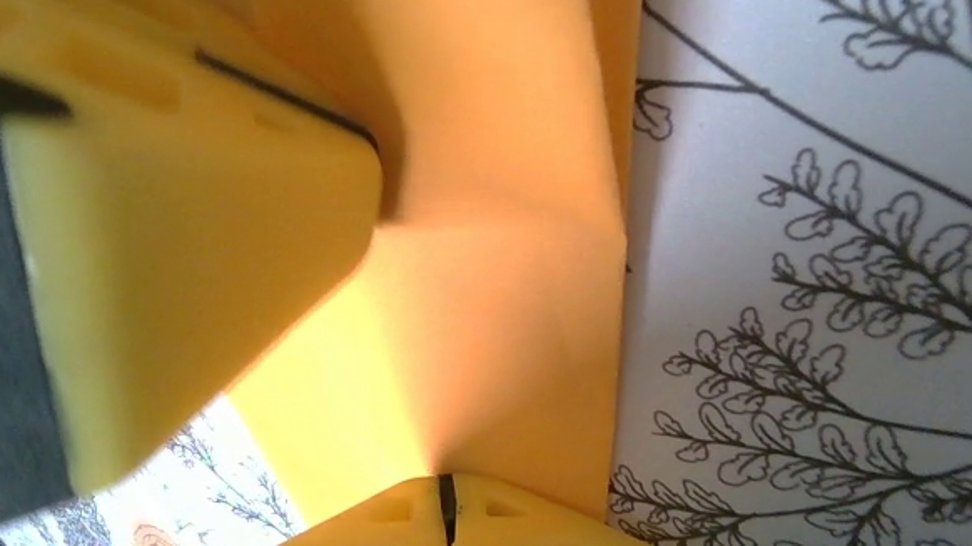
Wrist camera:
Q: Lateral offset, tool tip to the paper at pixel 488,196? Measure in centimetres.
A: 0.4 cm to the right.
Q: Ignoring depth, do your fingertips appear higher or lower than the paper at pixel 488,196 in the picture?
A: Lower.
